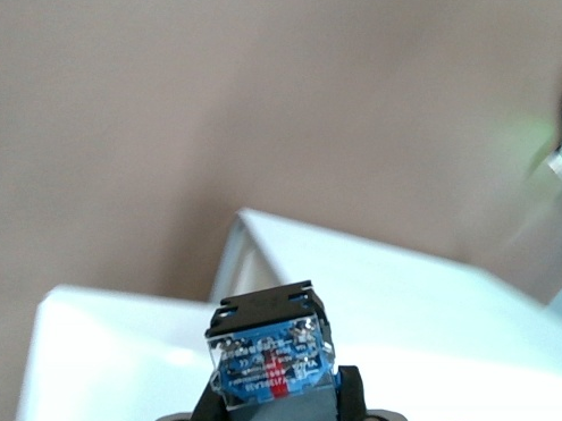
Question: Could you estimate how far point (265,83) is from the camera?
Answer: ~45.3 cm.

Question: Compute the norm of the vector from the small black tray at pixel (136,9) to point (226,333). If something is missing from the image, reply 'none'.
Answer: none

